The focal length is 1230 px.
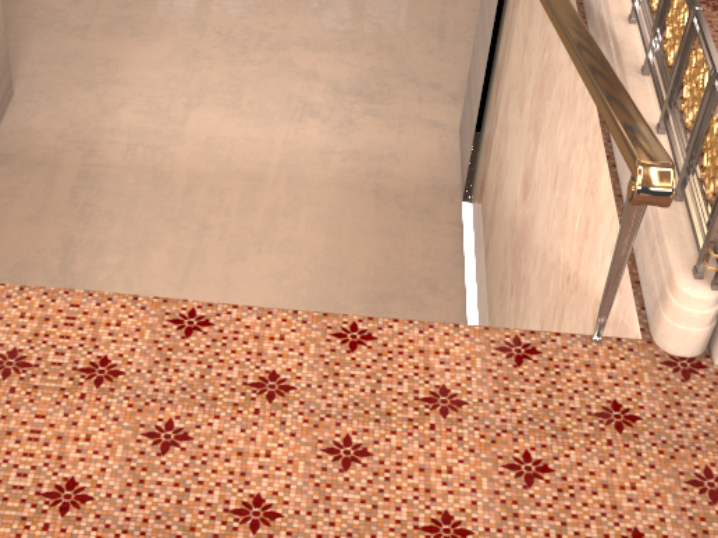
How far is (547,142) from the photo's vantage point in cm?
671

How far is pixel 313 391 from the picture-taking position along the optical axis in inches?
158

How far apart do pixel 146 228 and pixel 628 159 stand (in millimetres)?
6065

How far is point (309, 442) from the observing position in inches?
151

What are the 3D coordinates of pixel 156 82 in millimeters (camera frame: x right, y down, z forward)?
(-1821, -1669, 11055)

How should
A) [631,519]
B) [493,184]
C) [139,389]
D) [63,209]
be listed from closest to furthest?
[631,519] → [139,389] → [493,184] → [63,209]

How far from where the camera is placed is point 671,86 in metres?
4.80

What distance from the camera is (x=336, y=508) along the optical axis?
364 cm

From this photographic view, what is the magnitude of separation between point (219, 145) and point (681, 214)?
20.9 ft

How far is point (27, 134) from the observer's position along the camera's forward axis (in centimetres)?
1028

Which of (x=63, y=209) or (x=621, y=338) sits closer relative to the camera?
(x=621, y=338)

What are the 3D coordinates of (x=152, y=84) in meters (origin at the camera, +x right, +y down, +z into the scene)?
(-1.86, -1.65, 11.04)

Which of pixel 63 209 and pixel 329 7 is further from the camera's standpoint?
pixel 329 7

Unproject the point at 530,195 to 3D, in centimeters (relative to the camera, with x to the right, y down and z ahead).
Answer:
(97, -41, 709)

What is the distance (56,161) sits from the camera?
10003 mm

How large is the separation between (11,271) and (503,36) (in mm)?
3957

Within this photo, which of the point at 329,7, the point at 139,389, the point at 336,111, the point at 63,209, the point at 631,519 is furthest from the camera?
the point at 329,7

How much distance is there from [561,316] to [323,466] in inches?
92.9

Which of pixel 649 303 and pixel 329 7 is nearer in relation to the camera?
pixel 649 303

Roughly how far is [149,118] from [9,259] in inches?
84.9

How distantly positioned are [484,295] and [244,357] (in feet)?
15.5

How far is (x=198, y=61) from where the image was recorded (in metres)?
11.4

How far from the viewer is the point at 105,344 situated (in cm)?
411
